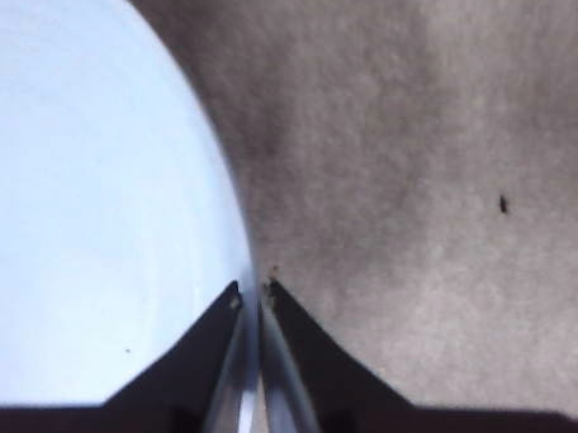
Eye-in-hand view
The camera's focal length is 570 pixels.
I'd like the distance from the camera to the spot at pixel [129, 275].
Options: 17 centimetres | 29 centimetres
17 centimetres
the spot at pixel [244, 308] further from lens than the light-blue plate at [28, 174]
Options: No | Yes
No
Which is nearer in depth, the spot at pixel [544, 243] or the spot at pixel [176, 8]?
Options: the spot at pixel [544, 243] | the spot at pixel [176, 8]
the spot at pixel [544, 243]
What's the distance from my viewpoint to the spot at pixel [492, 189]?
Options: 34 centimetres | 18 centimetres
18 centimetres
